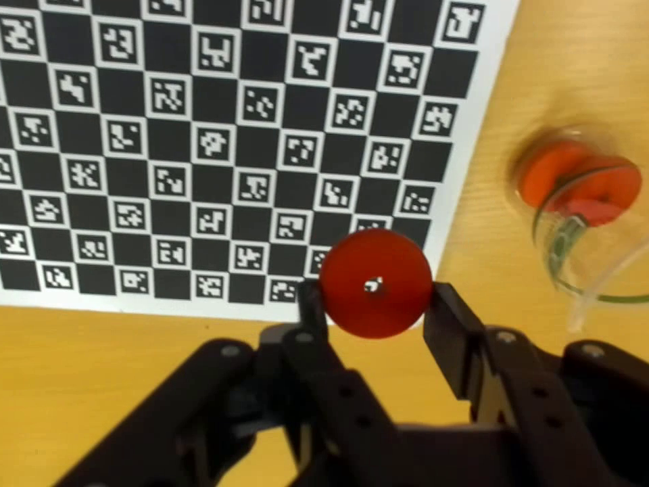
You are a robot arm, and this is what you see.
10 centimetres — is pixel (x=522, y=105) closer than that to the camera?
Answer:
No
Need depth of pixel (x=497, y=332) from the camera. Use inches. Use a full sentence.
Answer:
The range from the camera to pixel (x=497, y=332) is 5.2 inches.
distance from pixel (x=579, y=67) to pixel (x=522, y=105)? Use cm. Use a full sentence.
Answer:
The real-world distance between pixel (x=579, y=67) and pixel (x=522, y=105) is approximately 2.7 centimetres.
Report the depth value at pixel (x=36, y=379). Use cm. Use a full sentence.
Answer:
Pixel (x=36, y=379) has a depth from the camera of 32.4 centimetres.
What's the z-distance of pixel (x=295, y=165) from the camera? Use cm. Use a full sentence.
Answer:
Relative to the camera, pixel (x=295, y=165) sits at a depth of 23.3 centimetres.
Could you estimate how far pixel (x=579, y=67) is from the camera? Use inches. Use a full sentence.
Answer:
From the lens, pixel (x=579, y=67) is about 9.2 inches away.
